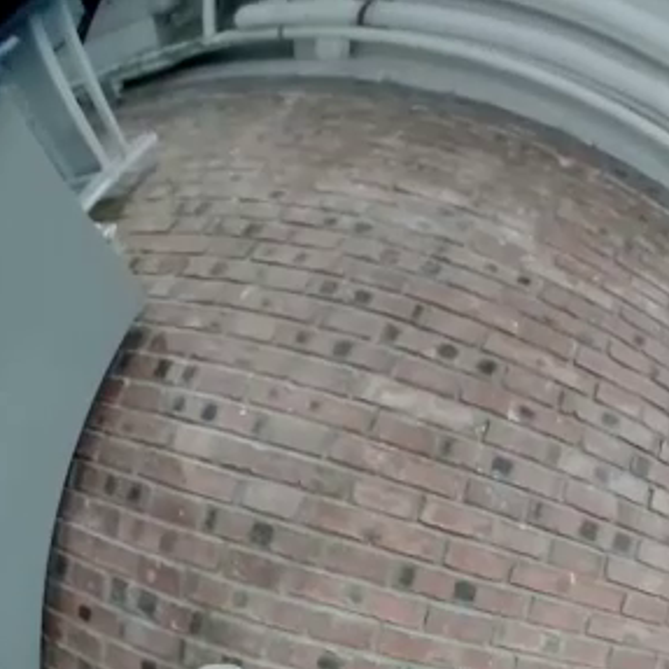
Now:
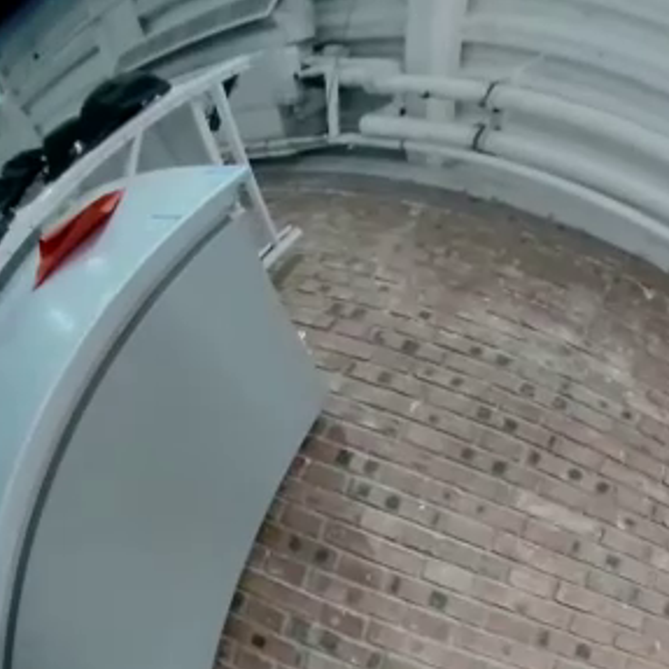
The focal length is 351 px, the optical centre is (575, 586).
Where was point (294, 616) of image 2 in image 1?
[113, 576]
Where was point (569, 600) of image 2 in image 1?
[441, 521]
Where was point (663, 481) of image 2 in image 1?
[573, 361]
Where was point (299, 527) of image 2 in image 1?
[115, 464]
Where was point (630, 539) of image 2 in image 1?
[527, 435]
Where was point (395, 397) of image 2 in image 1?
[226, 287]
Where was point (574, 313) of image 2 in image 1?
[463, 176]
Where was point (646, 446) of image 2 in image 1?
[551, 318]
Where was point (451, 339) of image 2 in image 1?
[302, 213]
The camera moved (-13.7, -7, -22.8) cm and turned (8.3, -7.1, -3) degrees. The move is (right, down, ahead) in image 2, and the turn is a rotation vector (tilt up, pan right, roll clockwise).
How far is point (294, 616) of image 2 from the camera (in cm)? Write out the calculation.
In image 1: (113, 576)
Lens distortion: too large to triangulate
Depth: about 66.4 cm
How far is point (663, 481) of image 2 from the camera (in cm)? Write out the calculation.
In image 1: (573, 361)
Lens distortion: too large to triangulate
Depth: about 93.0 cm
